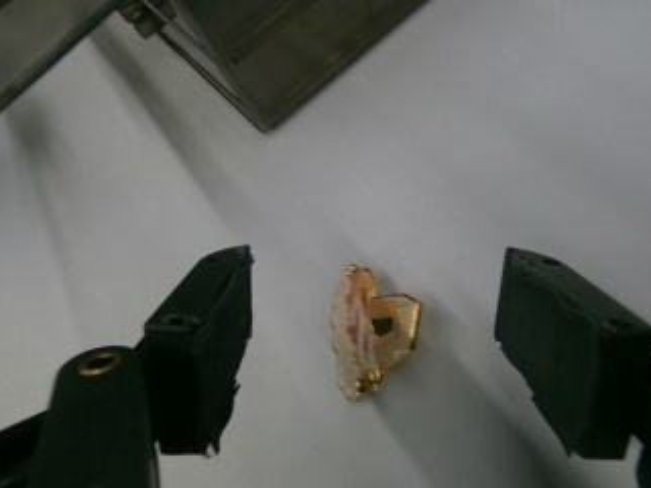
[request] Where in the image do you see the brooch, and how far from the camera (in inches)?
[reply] x=371, y=330, 5in
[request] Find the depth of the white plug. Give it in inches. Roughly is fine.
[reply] No white plug in view, so I can't say.
